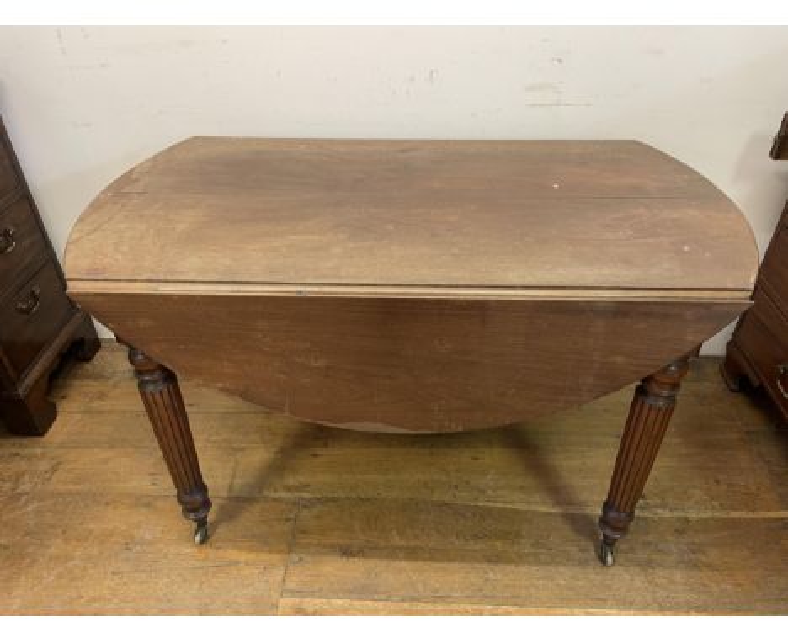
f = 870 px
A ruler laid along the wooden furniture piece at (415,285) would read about 4.1 ft.
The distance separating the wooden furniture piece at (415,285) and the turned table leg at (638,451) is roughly 2.0 ft.
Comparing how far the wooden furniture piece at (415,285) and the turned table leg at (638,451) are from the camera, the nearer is the wooden furniture piece.
